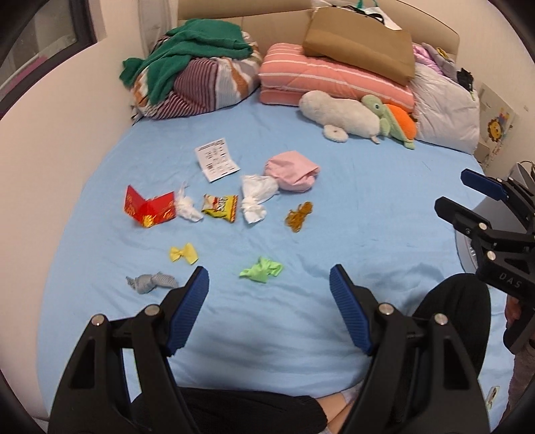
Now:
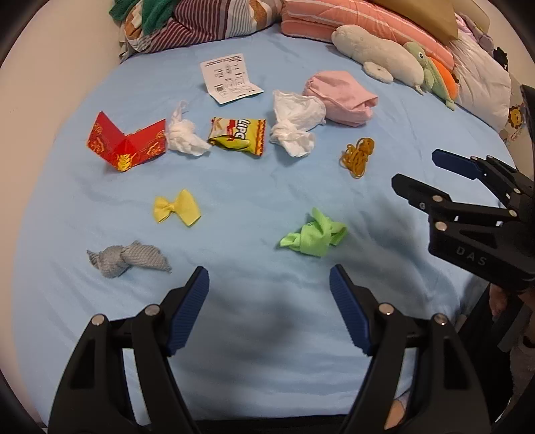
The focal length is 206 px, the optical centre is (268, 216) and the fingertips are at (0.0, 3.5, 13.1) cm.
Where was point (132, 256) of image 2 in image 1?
[158, 280]
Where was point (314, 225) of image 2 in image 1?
[259, 264]
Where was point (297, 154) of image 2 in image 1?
[253, 221]
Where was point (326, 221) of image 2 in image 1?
[265, 261]
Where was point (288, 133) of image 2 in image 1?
[249, 206]
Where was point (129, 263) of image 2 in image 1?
[156, 284]
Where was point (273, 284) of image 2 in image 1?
[237, 297]
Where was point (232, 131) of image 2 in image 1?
[216, 205]
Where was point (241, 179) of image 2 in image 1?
[221, 236]
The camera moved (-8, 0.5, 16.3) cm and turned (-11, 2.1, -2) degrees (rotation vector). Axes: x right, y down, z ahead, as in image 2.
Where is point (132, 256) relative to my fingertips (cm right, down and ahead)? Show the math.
Same point in image 1: (158, 280)
Lens distortion: too large to triangulate
Depth by eye ≈ 19.0 cm
Right of the camera ≈ -15.2 cm
Down from the camera ≈ 4.4 cm
From the fingertips = (right, down, depth) - fingertips = (-15.2, 4.4, 19.0) - (0.0, 3.5, 13.1) = (-15.2, 0.9, 5.9) cm
Between the fingers? no
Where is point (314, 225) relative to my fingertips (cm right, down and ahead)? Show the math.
Same point in image 1: (259, 264)
Lens distortion: small
With the camera's turn undone = (259, 264) rotated by (11, -2.1, 2) degrees = (251, 223)
Disparity in x = 251 - 314 = -63 px
Pixels from centre = 251 - 268 = -17 px
Depth = (focal length * move right - pixels from centre * move ahead) / disparity = (206 * (-8) - (-17) * 16.3) / (-63) = (-1648 - (-277.1)) / (-63) = -1370.9 / (-63) = 21.8 cm
Right of the camera = (x - centre x) * depth / focal length = (314 - 268) * 21.8 / 206 = 4.9 cm
Down from the camera = (y - centre y) * depth / focal length = (225 - 216) * 21.8 / 206 = 1.0 cm
From the fingertips = (right, down, depth) - fingertips = (4.9, 1.0, 21.8) - (0.0, 3.5, 13.1) = (4.9, -2.5, 8.7) cm
Between the fingers? no
